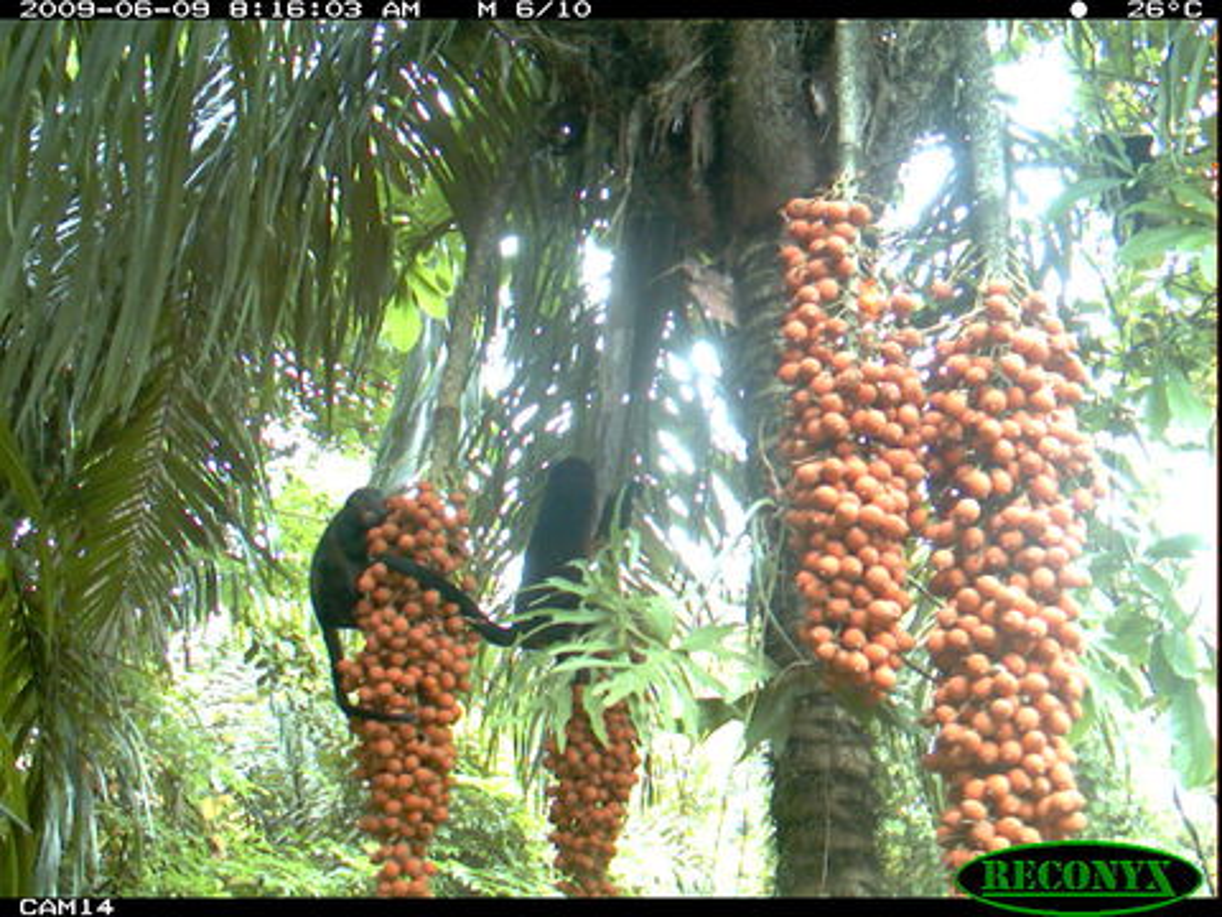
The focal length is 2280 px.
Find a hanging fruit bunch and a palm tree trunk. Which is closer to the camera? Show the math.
Hanging fruit bunch: pixel (1009, 574), depth ≈ 415.8 cm
Palm tree trunk: pixel (815, 717), depth ≈ 476.7 cm
Compare the depths: 415.8 < 476.7
Answer: hanging fruit bunch
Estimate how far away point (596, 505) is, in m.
5.378
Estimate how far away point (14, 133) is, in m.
5.513
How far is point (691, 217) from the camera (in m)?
5.450
